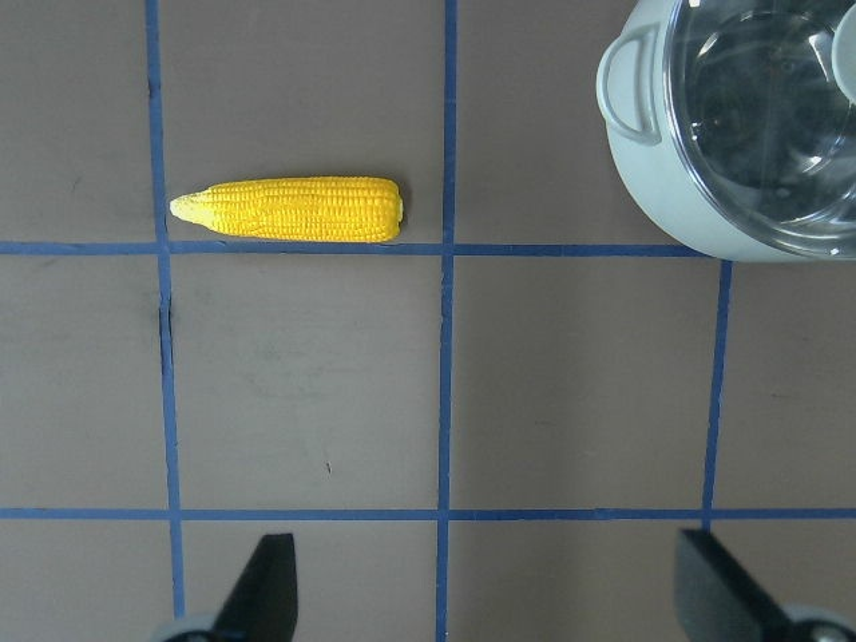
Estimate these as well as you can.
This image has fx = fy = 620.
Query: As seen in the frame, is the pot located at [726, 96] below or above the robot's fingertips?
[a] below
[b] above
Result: [b] above
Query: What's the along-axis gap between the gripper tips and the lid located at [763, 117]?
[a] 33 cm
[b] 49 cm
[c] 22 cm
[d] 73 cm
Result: [a] 33 cm
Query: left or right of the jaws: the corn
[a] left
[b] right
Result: [a] left
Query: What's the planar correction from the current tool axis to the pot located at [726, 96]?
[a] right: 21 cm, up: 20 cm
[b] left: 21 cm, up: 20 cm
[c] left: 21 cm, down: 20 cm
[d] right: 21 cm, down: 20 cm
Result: [a] right: 21 cm, up: 20 cm
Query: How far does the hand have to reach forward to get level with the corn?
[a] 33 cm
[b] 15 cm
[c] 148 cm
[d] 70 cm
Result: [a] 33 cm
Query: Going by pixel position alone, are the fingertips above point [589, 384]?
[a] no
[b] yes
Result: [a] no
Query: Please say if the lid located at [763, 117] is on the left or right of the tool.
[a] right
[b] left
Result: [a] right
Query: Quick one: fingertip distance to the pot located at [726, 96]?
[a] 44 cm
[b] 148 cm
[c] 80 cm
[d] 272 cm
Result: [a] 44 cm
